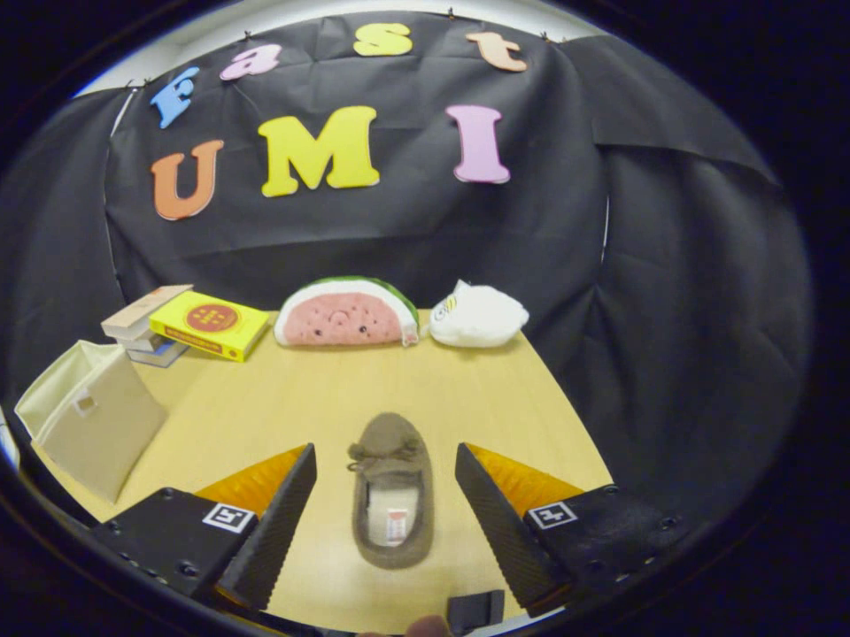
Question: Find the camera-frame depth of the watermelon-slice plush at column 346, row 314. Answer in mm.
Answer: 556 mm

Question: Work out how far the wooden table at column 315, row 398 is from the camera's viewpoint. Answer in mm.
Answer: 438 mm

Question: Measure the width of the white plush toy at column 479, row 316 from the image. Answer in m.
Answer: 0.187 m

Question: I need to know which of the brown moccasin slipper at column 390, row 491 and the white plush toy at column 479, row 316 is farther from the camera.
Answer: the white plush toy

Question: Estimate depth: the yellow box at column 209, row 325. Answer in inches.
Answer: 21.6 in

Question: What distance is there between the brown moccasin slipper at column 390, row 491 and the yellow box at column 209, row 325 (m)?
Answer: 0.548 m

